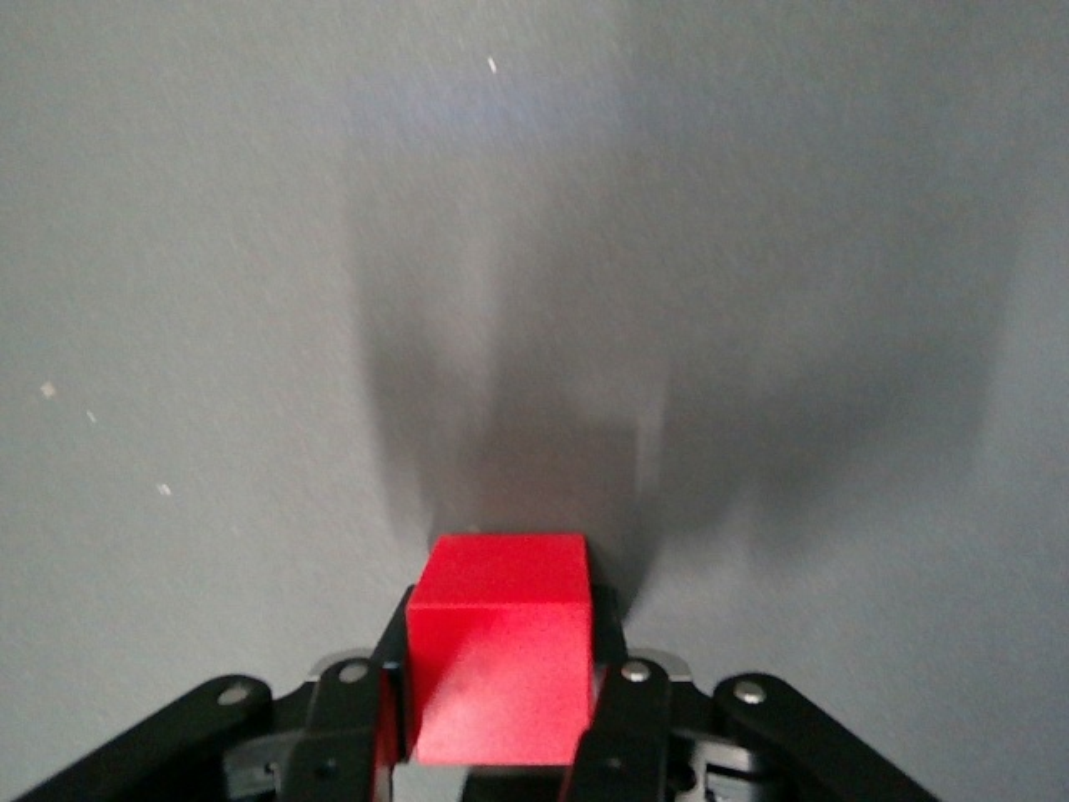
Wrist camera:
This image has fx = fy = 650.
Operator: Could you tell me whether the red cube would fit into a gap 0.6 in wide?
Robot: no
